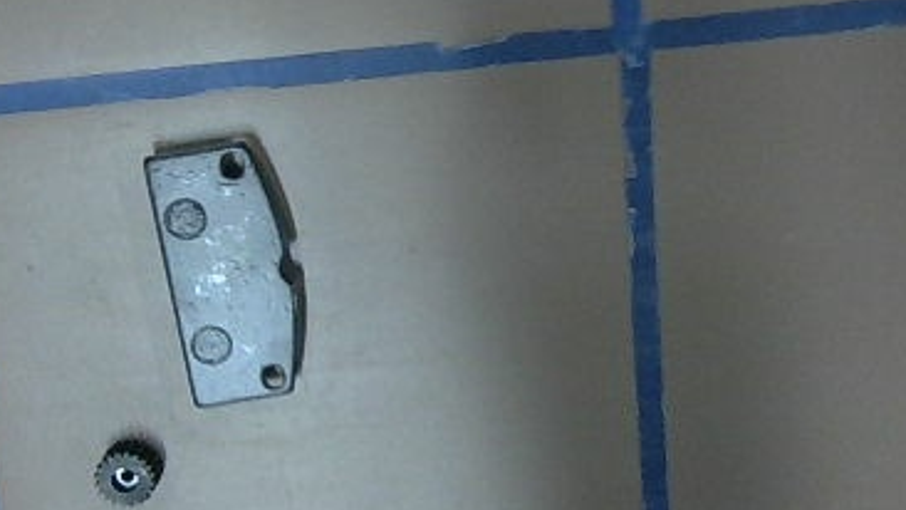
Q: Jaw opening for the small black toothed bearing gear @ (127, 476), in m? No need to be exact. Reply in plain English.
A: 0.02 meters wide.
